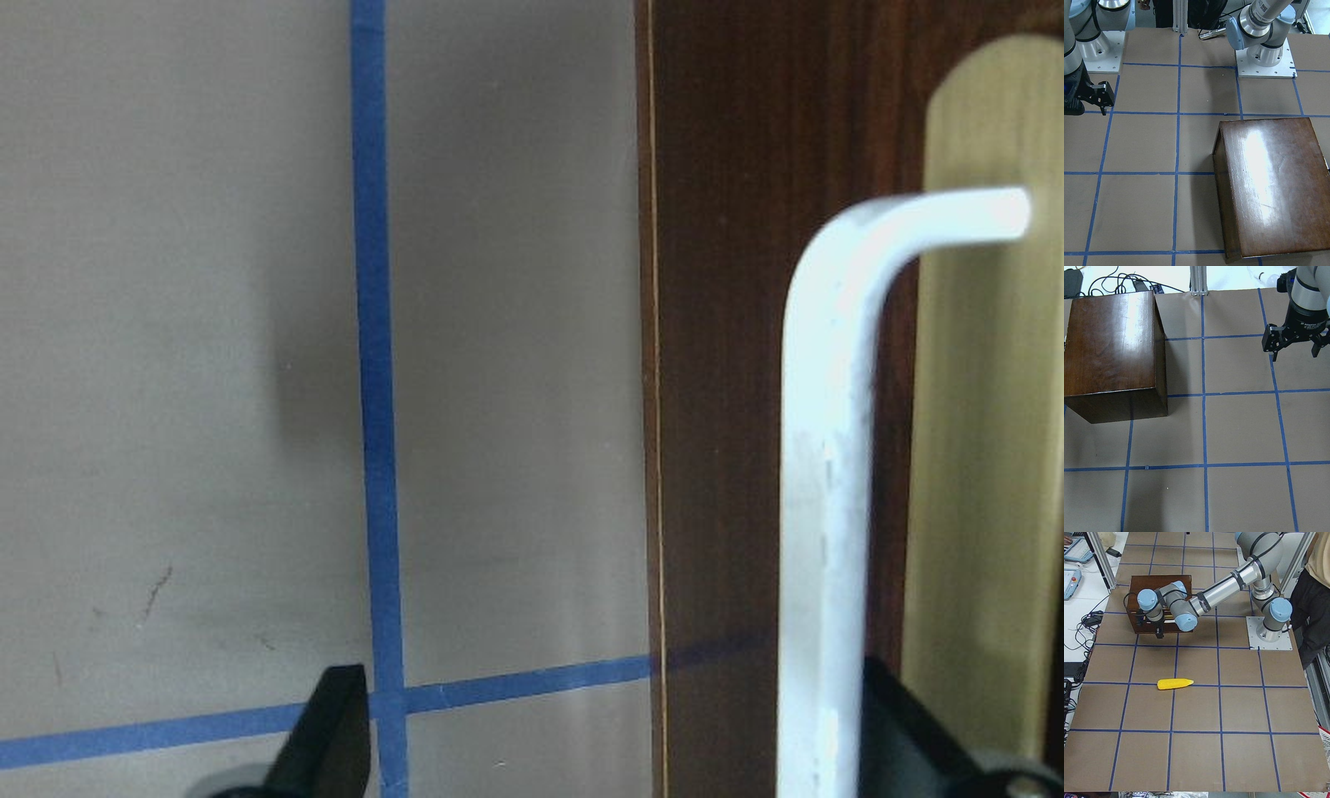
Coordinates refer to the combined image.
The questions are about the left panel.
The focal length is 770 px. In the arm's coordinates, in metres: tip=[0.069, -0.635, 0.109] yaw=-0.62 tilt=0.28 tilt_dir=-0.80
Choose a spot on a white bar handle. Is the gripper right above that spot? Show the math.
White bar handle: at (824, 499)
Where the gripper would land: (487, 519)
Error right in the image: about 0.022 m
Error up in the image: about 0.049 m
Image right, in the arm's axes = (cos(yaw), sin(yaw)) = (cos(-0.62), sin(-0.62)) = (0.814, -0.581)
Image up, in the arm's axes = (-sin(yaw), cos(yaw)) = (0.581, 0.814)
Move = error right * image right + error up * image up = 0.022 * (0.814, -0.581) + 0.049 * (0.581, 0.814) = (0.046, 0.027) m
New position = tip + move = (0.069, -0.635) + (0.046, 0.027) = (0.115, -0.608) m
Distance to move = sqrt(0.046^2 + 0.027^2) = 0.053 m
Lined up (within 0.02 m)? 0.053 >= 0.02, so no
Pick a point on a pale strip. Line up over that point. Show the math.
Pale strip: at (999, 414)
Where the gripper would land: (487, 519)
Error right in the image: about 0.052 m
Error up in the image: about 0.059 m
Image right, in the arm's axes = (cos(yaw), sin(yaw)) = (cos(-0.62), sin(-0.62)) = (0.814, -0.581)
Image up, in the arm's axes = (-sin(yaw), cos(yaw)) = (0.581, 0.814)
Move = error right * image right + error up * image up = 0.052 * (0.814, -0.581) + 0.059 * (0.581, 0.814) = (0.077, 0.018) m
New position = tip + move = (0.069, -0.635) + (0.077, 0.018) = (0.146, -0.617) m
Distance to move = sqrt(0.077^2 + 0.018^2) = 0.079 m
Lined up before moving (within 0.02 m)? 0.079 >= 0.02, so no
